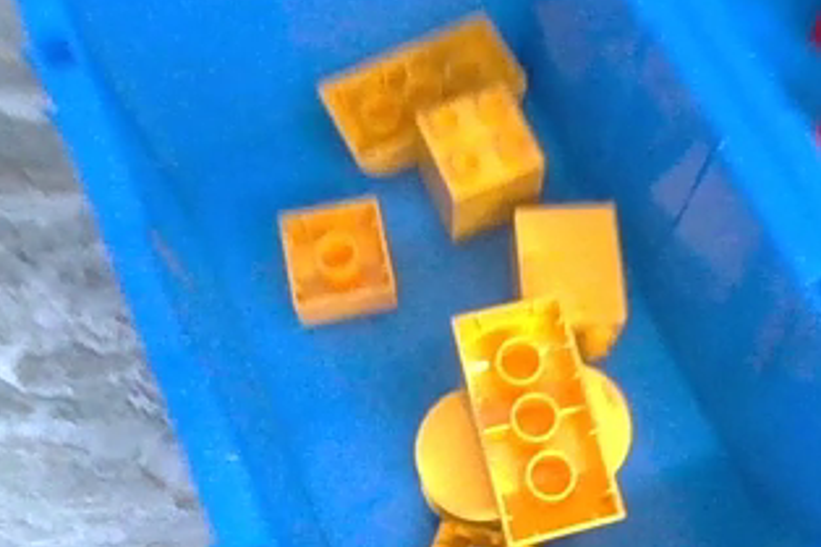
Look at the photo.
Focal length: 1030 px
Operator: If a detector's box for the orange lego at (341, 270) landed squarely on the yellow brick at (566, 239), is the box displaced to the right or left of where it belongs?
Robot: right
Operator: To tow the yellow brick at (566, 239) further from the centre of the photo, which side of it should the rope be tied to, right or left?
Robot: right
